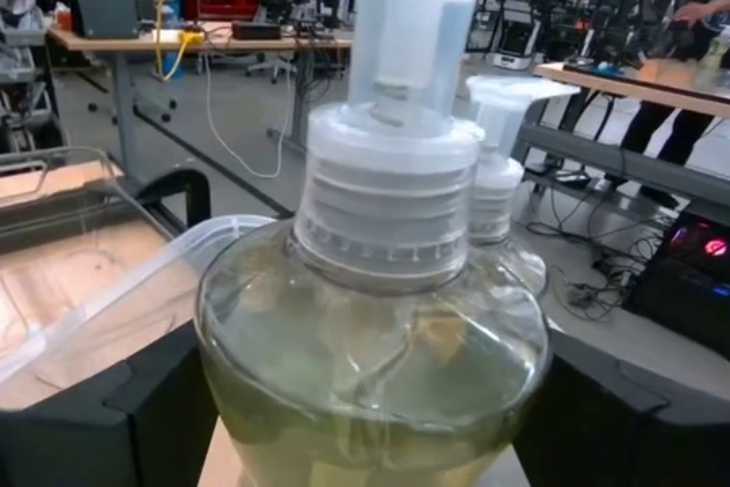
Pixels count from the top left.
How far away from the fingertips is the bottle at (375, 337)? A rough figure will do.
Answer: 4 cm
